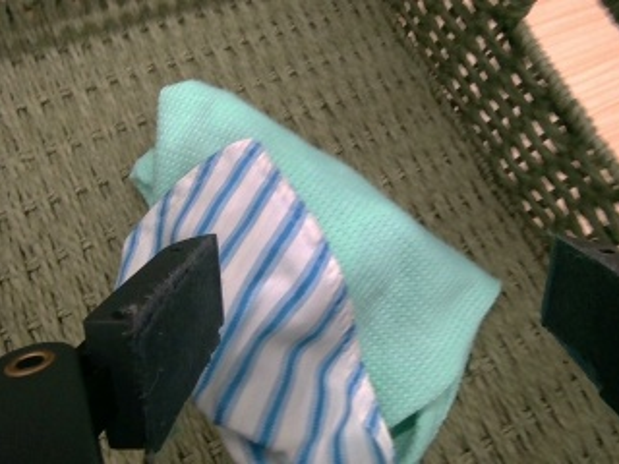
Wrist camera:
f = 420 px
For my depth test, please say which of the cloth at (391, 261) and the surface at (99, 84) is the farther object. Reply in plain English.

Comparing how far the cloth at (391, 261) and the surface at (99, 84) are from the camera, the farther is the surface at (99, 84).

Give the depth of the surface at (445, 138) relative to the camera. Give it in inches. Reply in plain English.

By my estimate, the surface at (445, 138) is 8.5 inches from the camera.

Camera-to-surface at (527, 51) range? Give it in inches. Reply in plain English.

Looking through the camera, the surface at (527, 51) is about 6.1 inches away.

